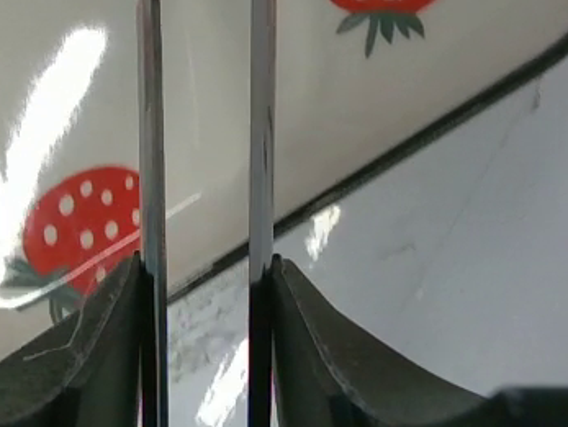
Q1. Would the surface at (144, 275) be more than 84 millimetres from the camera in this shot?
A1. yes

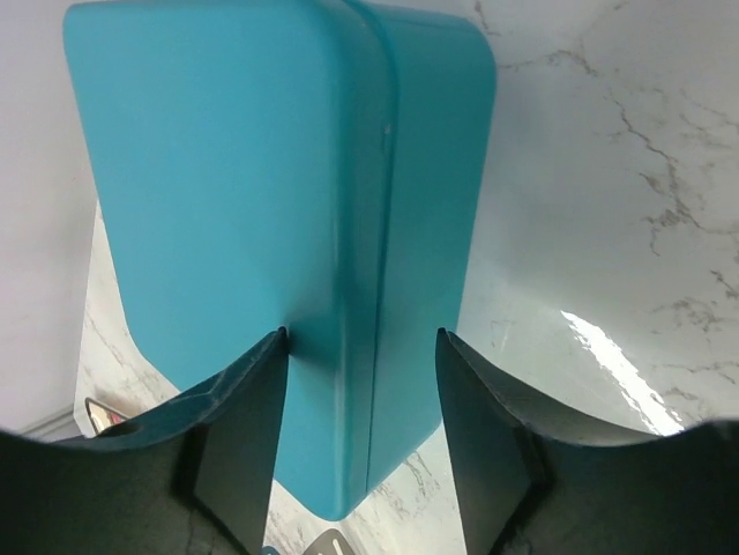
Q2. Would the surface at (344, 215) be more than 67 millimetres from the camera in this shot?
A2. yes

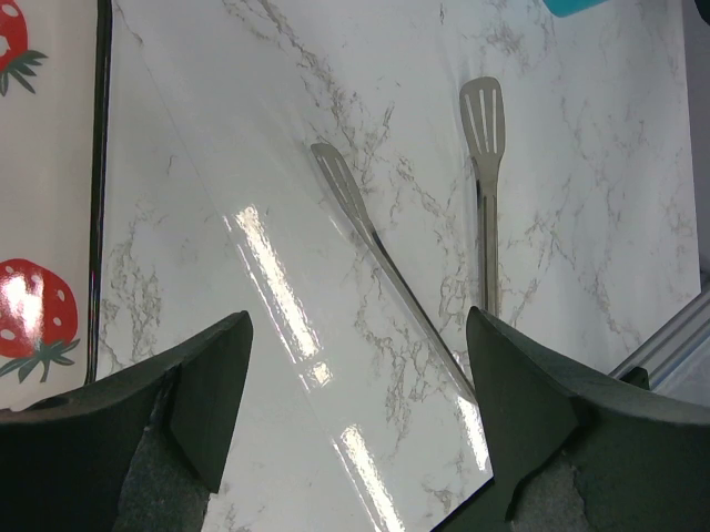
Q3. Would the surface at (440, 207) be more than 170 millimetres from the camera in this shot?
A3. yes

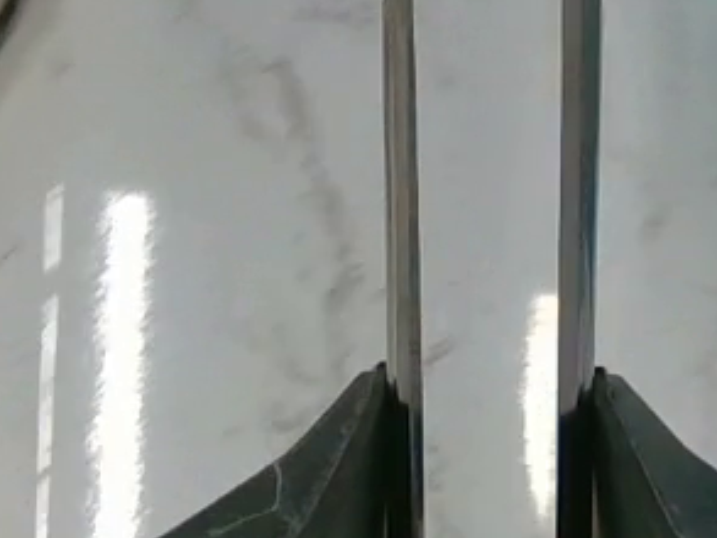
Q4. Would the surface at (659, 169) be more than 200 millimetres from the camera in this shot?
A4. yes

